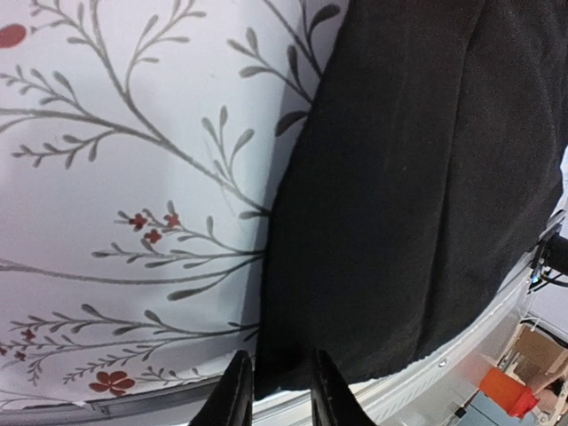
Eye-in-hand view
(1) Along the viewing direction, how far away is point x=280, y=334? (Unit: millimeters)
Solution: About 102 millimeters from the camera.
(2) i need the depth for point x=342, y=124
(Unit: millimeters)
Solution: Point x=342, y=124 sits about 86 millimeters away.
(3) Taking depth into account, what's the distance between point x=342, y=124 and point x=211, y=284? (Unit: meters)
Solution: roughly 0.061 meters
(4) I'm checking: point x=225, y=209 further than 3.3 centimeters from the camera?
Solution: Yep
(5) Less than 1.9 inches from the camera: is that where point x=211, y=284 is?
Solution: Nope
